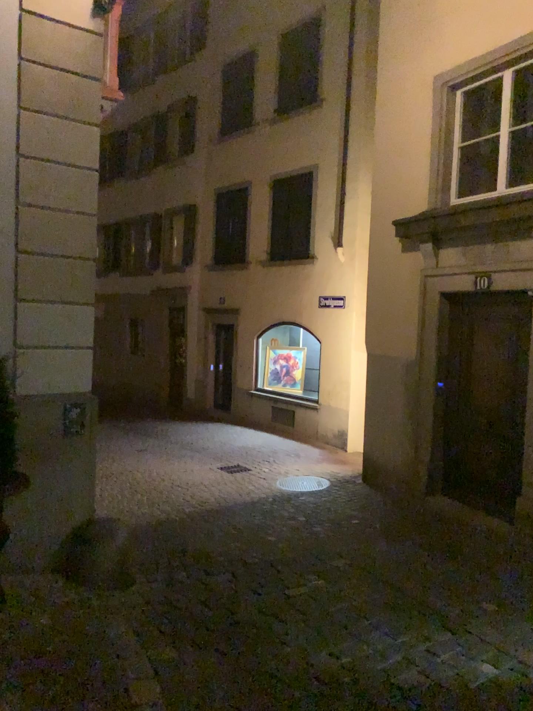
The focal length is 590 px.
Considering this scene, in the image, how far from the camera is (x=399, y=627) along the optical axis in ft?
11.9

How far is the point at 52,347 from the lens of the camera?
4062mm

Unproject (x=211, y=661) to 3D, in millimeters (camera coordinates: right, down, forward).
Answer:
(-293, 1687, 3182)

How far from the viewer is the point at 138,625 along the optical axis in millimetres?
3557

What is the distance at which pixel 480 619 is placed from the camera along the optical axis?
3746mm

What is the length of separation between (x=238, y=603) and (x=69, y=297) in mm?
2390

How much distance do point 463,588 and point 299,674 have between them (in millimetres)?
1645

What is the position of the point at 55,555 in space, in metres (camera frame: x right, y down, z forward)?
(-1.46, 1.44, 4.11)

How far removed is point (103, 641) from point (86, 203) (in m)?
2.82

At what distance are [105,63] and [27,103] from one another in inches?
25.5

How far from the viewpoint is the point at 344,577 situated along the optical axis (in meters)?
4.38

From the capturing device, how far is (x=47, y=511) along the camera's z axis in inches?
158

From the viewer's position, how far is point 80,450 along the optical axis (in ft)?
14.0

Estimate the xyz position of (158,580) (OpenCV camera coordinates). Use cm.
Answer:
(-78, 168, 428)

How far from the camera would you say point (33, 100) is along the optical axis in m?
3.90

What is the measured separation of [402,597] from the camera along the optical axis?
13.3 ft
